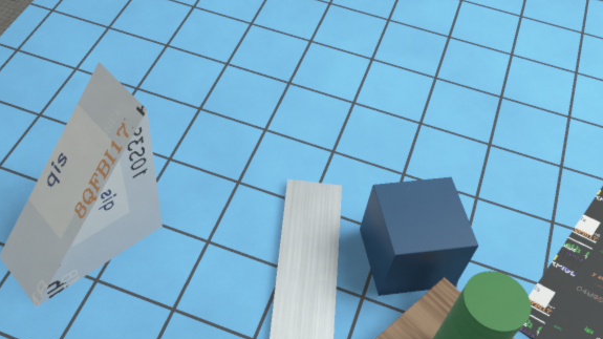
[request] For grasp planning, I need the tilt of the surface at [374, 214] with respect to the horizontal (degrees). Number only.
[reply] 90
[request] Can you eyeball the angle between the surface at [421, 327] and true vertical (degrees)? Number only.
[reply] 90
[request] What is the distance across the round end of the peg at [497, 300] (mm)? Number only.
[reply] 28
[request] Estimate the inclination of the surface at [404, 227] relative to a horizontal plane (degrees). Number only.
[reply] 0
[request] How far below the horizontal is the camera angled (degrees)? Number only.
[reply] 52
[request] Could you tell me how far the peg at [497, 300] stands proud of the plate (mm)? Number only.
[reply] 68
